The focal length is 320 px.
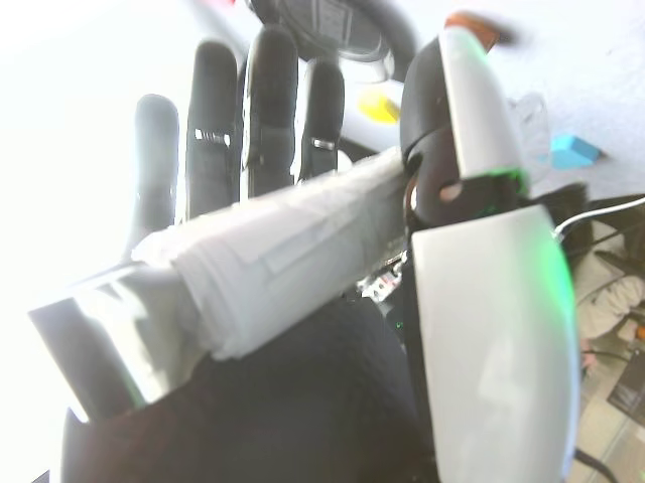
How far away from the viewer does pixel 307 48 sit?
36.7cm

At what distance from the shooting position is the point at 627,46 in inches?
7.90

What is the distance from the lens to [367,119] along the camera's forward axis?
0.56 metres

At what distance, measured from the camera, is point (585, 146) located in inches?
12.96
